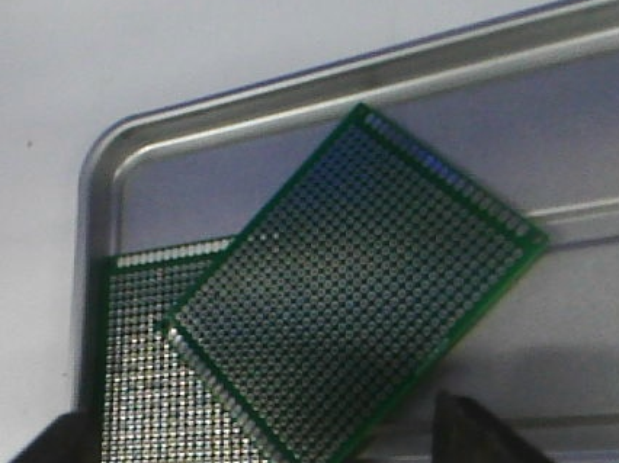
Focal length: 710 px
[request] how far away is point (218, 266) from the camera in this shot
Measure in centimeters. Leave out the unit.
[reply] 19.1
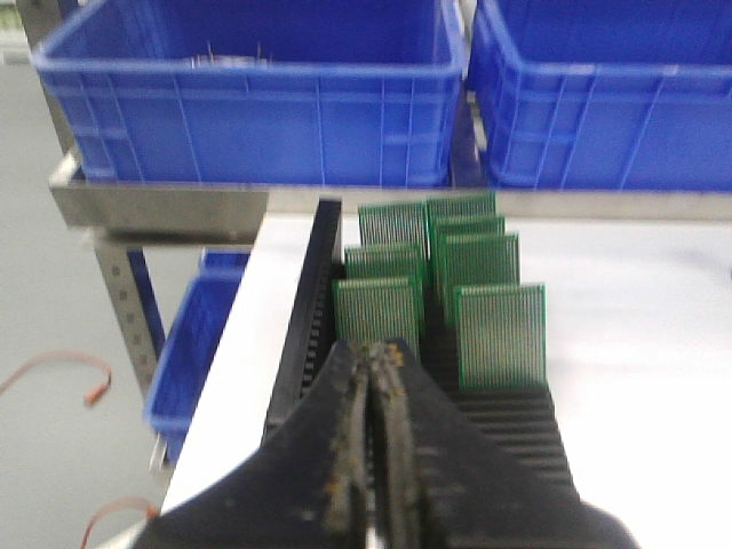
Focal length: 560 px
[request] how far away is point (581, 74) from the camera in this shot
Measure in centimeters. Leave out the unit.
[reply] 53.0
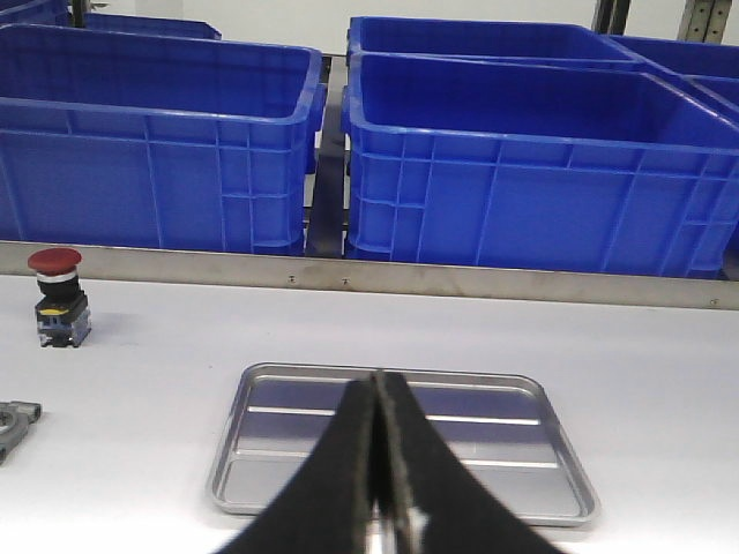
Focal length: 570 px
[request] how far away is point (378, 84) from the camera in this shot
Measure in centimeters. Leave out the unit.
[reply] 81.1
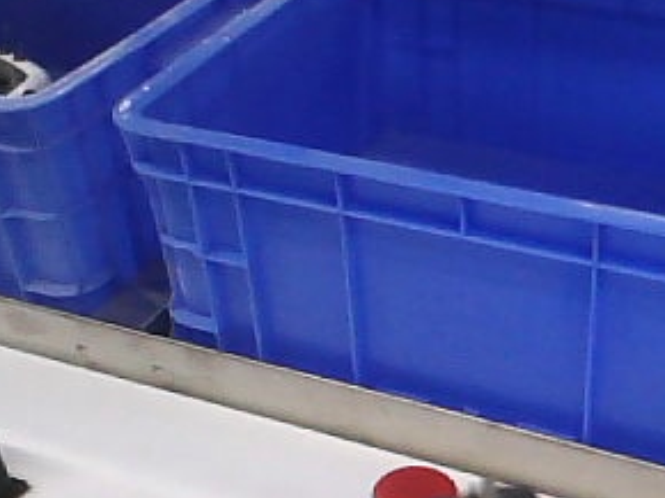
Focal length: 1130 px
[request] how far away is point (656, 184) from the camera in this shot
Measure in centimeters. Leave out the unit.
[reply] 81.5
